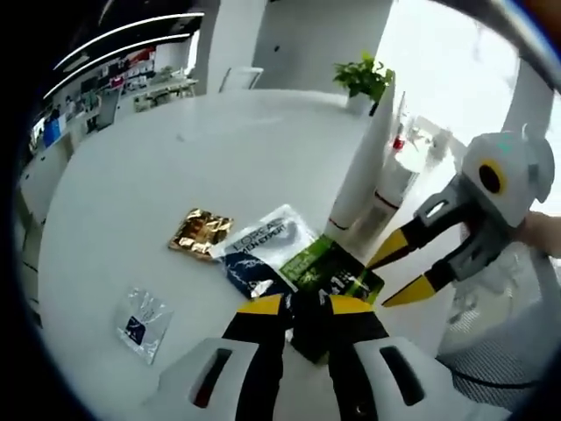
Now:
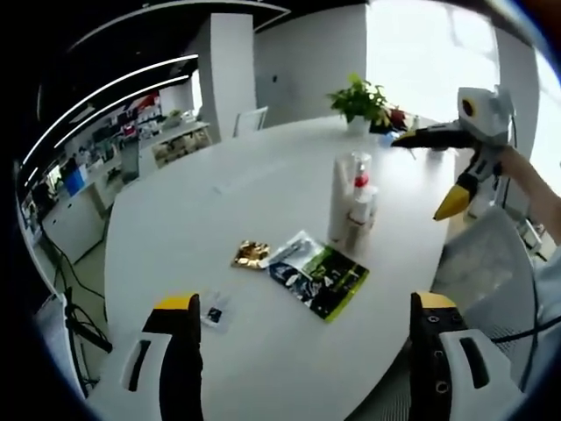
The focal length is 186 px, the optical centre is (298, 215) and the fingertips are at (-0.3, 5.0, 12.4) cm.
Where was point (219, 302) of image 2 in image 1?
[144, 310]
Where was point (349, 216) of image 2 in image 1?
[376, 191]
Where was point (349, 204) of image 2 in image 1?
[380, 173]
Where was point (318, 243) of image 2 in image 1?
[310, 228]
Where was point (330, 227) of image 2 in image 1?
[339, 204]
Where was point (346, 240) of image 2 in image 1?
[359, 229]
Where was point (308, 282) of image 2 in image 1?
[289, 295]
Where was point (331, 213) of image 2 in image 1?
[348, 182]
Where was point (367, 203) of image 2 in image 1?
[415, 174]
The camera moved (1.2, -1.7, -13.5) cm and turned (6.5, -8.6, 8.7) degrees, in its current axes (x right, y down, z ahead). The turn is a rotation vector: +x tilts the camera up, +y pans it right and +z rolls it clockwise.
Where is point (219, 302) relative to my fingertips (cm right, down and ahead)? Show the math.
Same point in image 1: (144, 310)
Lens distortion: too large to triangulate
Depth ≈ 25.8 cm
Right of the camera ≈ -12.7 cm
Down from the camera ≈ 14.1 cm
Offset = (right, down, depth) − fingertips = (-12.7, 14.1, 25.8) − (-0.3, 5.0, 12.4) = (-12.4, 9.1, 13.4) cm
Between the fingers? no
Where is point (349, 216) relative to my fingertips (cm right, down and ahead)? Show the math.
Same point in image 1: (376, 191)
Lens distortion: small
Corrected for the turn = (376, 191) rotated by (-6.5, 8.6, -8.7) degrees = (407, 197)
Parallax in x = 407 − 349 = 58 px
Pixels from centre = 407 − 298 = 109 px
Depth = (focal length × move right − pixels from centre × move ahead) ÷ parallax = (186 × 1.2 − 109 × (-13.5)) ÷ 58 = (223.2 − (-1471.5)) ÷ 58 = 1694.7 ÷ 58 = 29.2 cm
Right of the camera ≈ 8.2 cm
Down from the camera ≈ 0.1 cm
Offset = (right, down, depth) − fingertips = (8.2, 0.1, 29.2) − (-0.3, 5.0, 12.4) = (8.5, -4.9, 16.8) cm
Between the fingers? no
